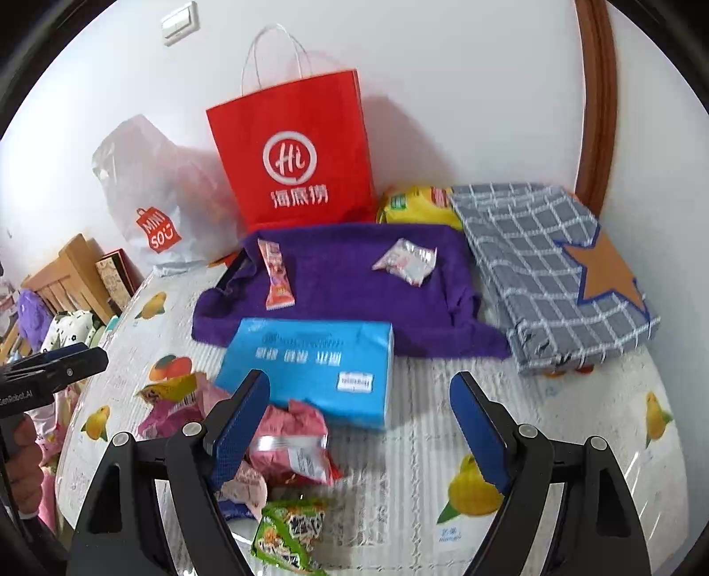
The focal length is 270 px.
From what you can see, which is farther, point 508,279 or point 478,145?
point 478,145

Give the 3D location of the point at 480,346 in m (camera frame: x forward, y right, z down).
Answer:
(0.256, 0.121, 0.045)

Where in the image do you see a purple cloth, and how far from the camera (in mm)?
(349,288), 357 mm

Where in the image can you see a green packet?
(288,535)

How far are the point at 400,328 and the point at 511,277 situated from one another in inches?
5.55

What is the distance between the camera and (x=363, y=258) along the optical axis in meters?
0.397

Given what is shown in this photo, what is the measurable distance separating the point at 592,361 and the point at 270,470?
1.072 ft

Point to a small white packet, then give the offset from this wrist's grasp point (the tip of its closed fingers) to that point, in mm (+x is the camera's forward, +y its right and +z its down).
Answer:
[408,262], offset (223, 62, -88)

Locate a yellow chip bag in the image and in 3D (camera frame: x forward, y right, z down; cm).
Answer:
(416, 205), at (41.8, 9.2, -15.6)

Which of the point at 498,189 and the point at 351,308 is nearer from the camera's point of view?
the point at 351,308

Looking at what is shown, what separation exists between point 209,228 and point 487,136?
53.1cm

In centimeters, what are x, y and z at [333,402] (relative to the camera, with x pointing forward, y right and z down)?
(19.3, -2.0, 7.5)

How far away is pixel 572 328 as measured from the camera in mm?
233

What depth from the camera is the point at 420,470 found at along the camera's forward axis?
193 mm

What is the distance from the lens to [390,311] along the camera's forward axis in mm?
319

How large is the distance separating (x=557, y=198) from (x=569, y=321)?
245 millimetres

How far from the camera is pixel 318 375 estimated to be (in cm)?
20.7

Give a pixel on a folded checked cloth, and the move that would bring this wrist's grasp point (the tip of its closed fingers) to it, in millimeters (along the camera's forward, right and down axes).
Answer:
[550, 265], offset (180, 261, -86)

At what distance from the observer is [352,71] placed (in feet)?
0.812

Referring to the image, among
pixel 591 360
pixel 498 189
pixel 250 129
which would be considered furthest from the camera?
pixel 498 189

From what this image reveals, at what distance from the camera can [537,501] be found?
0.042 m

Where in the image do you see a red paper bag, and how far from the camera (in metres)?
[297, 155], 0.345 metres

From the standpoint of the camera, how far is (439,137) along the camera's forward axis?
416 mm
